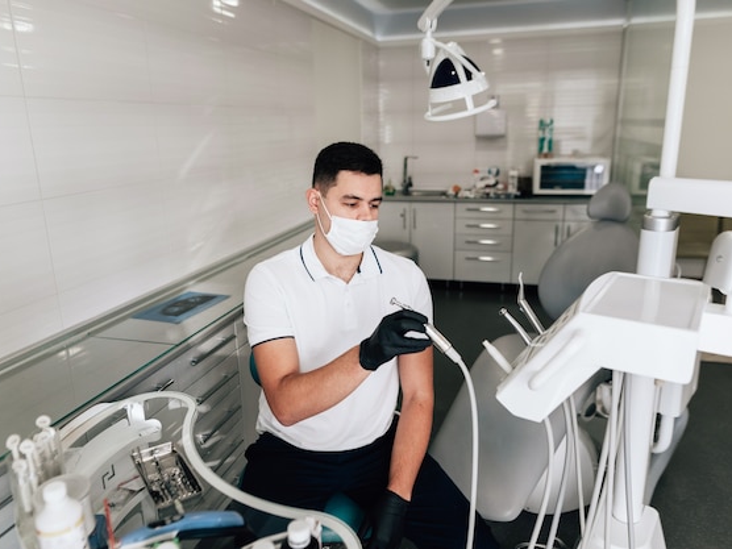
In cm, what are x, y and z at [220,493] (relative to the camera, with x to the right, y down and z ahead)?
(-27, 40, 101)

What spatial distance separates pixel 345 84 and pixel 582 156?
2.21 metres

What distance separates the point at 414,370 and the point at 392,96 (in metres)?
4.32

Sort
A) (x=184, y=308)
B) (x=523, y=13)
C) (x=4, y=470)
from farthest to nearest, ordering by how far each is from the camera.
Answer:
(x=523, y=13) → (x=184, y=308) → (x=4, y=470)

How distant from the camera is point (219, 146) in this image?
2.74 m

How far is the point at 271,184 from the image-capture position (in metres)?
3.37

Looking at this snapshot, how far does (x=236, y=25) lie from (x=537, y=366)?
2.63m

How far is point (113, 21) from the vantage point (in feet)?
6.58

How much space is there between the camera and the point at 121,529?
92 centimetres

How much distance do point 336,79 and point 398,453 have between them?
3.53m

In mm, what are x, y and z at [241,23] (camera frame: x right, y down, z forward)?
(-665, -1342, 2929)

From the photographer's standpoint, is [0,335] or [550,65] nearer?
[0,335]

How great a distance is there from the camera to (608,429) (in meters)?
1.14

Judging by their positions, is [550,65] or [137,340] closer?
[137,340]

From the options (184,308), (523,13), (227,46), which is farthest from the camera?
(523,13)

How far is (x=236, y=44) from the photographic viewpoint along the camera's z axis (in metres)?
2.88

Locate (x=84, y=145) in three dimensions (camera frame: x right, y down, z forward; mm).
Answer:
(-973, -447, 1885)

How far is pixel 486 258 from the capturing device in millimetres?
5061

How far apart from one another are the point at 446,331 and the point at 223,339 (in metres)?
2.47

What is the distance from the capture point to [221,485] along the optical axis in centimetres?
103

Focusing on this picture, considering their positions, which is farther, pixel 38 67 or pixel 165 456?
pixel 38 67

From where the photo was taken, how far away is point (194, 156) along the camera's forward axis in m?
2.54

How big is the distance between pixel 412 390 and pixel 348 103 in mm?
3564
